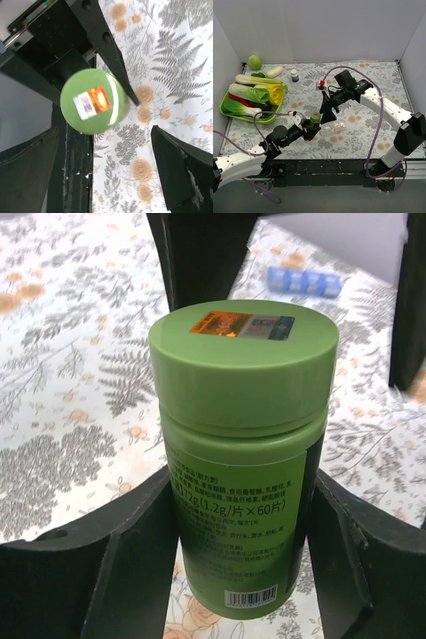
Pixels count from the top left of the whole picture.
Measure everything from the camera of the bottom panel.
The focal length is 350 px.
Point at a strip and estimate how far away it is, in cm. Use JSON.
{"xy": [307, 280], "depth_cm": 53.2}
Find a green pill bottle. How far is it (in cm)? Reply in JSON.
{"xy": [241, 443], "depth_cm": 8.1}
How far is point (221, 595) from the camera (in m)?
0.12
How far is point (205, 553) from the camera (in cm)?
10.9
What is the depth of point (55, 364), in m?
0.37
